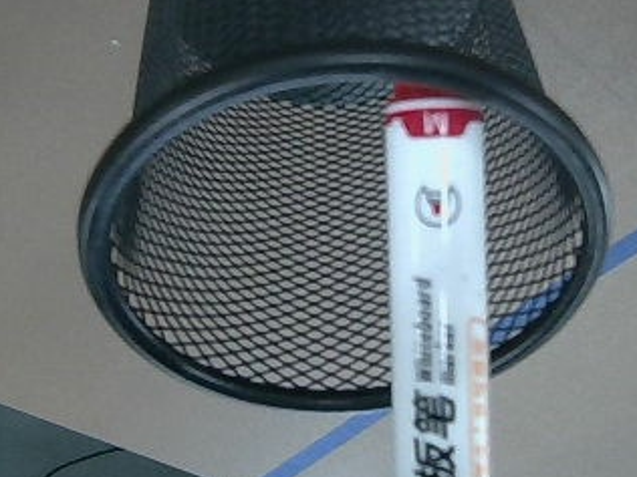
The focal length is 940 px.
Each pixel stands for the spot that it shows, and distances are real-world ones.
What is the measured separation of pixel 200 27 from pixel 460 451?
9.1 centimetres

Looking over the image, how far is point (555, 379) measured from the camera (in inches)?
15.18

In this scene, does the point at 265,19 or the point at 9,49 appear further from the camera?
the point at 9,49

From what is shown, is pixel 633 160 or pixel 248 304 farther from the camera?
pixel 633 160

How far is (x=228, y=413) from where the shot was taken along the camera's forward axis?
397mm

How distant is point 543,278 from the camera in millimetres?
179

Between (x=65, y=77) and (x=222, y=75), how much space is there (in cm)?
14.0

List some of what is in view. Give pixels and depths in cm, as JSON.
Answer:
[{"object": "white-barrelled marker", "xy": [434, 415], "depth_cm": 11.8}]

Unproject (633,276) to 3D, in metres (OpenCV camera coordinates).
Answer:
(0.116, 0.014, 0.339)

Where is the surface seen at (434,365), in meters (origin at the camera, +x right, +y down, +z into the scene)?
(0.015, 0.016, 0.117)

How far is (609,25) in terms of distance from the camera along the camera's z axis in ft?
0.843

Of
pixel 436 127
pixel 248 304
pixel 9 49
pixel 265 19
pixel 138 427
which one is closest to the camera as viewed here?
pixel 436 127

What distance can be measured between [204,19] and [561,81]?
0.453 feet

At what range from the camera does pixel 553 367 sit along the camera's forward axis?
14.93 inches

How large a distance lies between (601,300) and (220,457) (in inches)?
7.24

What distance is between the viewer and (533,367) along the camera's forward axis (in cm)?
37.9

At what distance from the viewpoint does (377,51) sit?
135mm

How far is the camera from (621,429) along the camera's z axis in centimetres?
41.8
